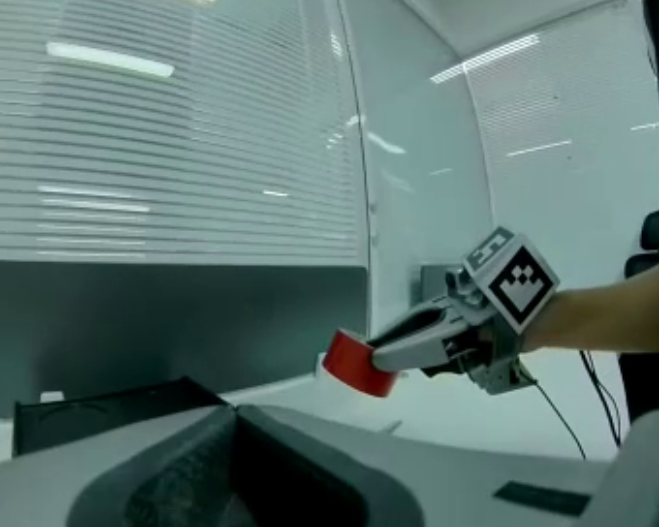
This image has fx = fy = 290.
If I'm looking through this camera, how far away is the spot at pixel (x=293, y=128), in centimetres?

66.8

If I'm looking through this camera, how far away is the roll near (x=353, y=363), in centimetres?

31.3

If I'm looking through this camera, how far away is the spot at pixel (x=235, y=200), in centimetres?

54.8

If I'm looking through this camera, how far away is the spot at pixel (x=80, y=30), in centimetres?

31.3

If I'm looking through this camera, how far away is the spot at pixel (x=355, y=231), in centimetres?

81.2

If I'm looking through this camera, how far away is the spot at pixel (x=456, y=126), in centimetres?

146.5

